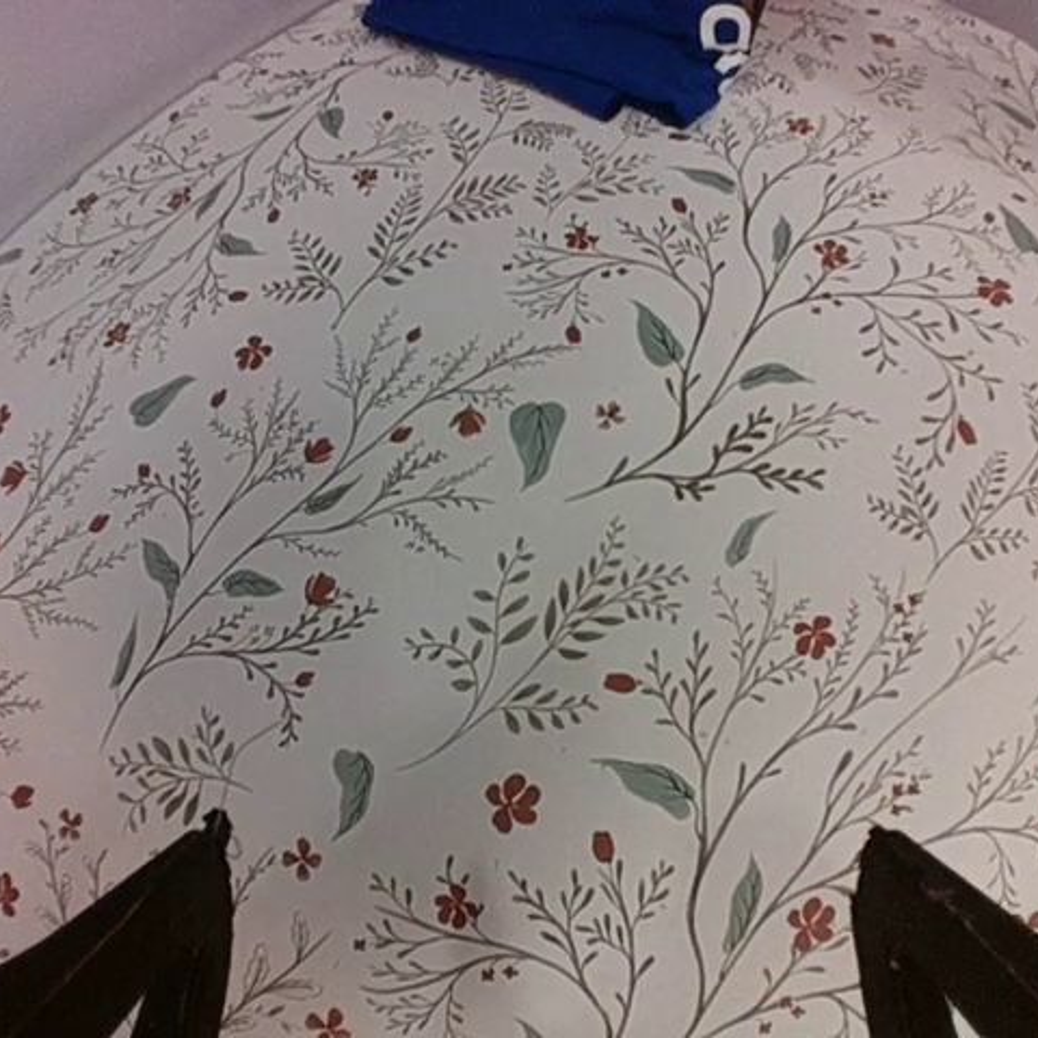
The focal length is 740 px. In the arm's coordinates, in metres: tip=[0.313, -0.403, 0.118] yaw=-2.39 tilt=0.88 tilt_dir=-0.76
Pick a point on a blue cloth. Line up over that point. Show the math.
Blue cloth: pixel (602, 55)
Going straight down, the gripper lands at: (570, 855)
Gap right in the image: about 0.026 m
Gap up in the image: about 0.366 m
Image right, in the arm's axes = (cos(yaw), sin(yaw)) = (cos(-2.39), sin(-2.39)) = (-0.731, -0.683)
Image up, in the arm's axes = (-sin(yaw), cos(yaw)) = (0.683, -0.731)
Move = gap right * image right + gap up * image up = 0.026 * (-0.731, -0.683) + 0.366 * (0.683, -0.731) = (0.231, -0.285) m
Target = tip + move = (0.313, -0.403) + (0.231, -0.285) = (0.544, -0.688) m
Distance to move = sqrt(0.231^2 + (-0.285)^2) = 0.367 m
Lined up already (within 0.02 m)? 0.367 >= 0.02, so no
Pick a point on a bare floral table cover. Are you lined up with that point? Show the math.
Bare floral table cover: pixel (483, 487)
Going straight down, the gripper lands at: (570, 855)
Gap right in the image: about -0.028 m
Gap up in the image: about 0.118 m
Image right, in the arm's axes = (cos(yaw), sin(yaw)) = (cos(-2.39), sin(-2.39)) = (-0.731, -0.683)
Image up, in the arm's axes = (-sin(yaw), cos(yaw)) = (0.683, -0.731)
Move = gap right * image right + gap up * image up = -0.028 * (-0.731, -0.683) + 0.118 * (0.683, -0.731) = (0.101, -0.067) m
Target = tip + move = (0.313, -0.403) + (0.101, -0.067) = (0.414, -0.470) m
Distance to move = sqrt(0.101^2 + (-0.067)^2) = 0.121 m
Lined up (within 0.02 m)? 0.121 >= 0.02, so no
